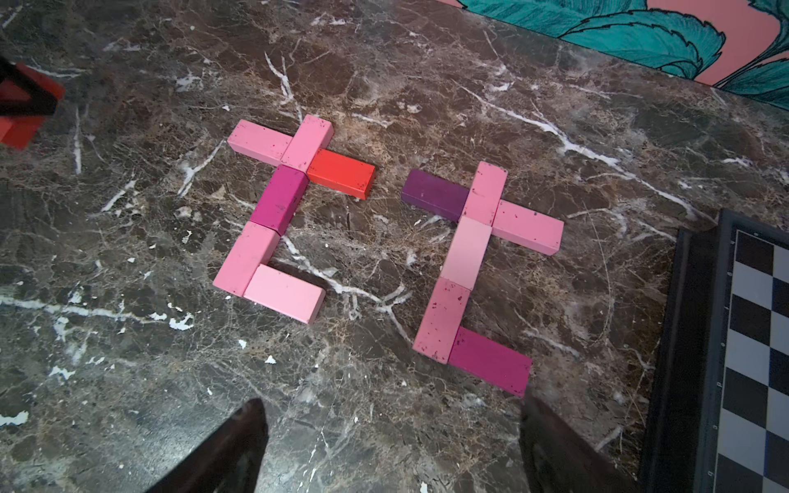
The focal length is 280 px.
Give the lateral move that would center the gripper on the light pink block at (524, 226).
Taken left-right from the claw, the light pink block at (524, 226) is located 12.0 centimetres right.
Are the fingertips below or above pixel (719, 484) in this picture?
In the picture, the fingertips are above pixel (719, 484).
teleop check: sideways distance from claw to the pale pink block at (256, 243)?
The lateral shift required before the jaws line up with the pale pink block at (256, 243) is 12.2 centimetres left.
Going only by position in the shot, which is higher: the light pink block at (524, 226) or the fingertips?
The light pink block at (524, 226) is higher in the shot.
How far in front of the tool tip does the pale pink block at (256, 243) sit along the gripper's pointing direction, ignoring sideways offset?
For the fingertips to be even with the pale pink block at (256, 243), the arm must advance 16.0 centimetres.
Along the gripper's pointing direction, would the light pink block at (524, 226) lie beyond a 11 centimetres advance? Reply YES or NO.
YES.
